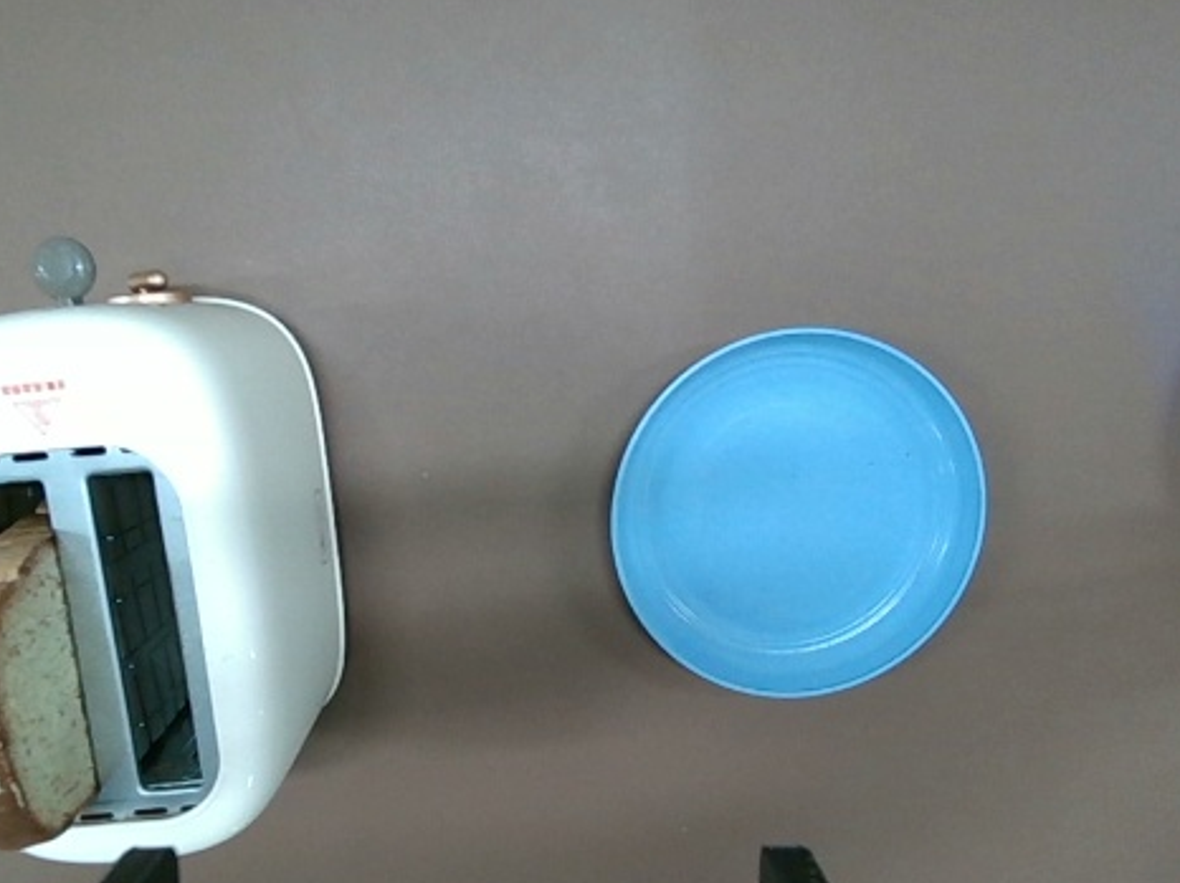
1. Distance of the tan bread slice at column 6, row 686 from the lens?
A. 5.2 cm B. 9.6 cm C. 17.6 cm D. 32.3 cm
D
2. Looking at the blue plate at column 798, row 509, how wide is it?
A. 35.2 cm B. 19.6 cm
B
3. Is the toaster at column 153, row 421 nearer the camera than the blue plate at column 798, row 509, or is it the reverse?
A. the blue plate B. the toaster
B
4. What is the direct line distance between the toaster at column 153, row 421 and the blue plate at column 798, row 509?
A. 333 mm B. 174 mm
A
